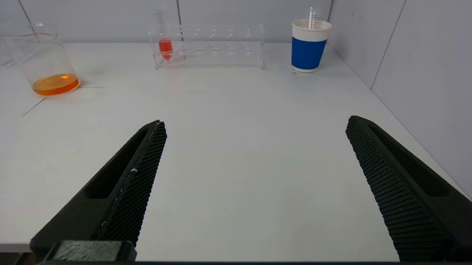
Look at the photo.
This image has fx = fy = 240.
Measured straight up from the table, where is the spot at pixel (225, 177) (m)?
0.000
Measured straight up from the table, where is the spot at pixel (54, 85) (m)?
0.019
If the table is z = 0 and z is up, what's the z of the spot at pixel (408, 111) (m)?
0.022
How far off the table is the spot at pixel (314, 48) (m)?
0.055
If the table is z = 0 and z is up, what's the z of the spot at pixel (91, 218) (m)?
0.150
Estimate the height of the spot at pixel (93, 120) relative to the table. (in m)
0.000
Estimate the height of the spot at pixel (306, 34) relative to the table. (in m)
0.082
